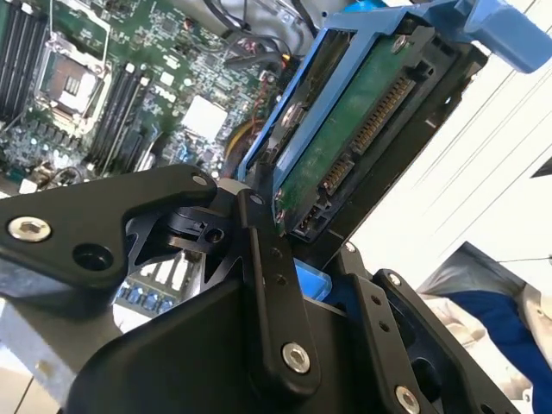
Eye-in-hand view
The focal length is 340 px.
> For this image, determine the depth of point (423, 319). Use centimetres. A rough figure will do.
10 centimetres
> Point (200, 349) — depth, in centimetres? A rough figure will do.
7 centimetres
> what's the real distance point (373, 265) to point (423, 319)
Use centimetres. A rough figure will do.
52 centimetres
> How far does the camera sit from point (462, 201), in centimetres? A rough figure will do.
56 centimetres
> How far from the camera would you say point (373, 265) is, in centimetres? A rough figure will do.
60 centimetres
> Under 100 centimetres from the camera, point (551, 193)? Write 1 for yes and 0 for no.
1
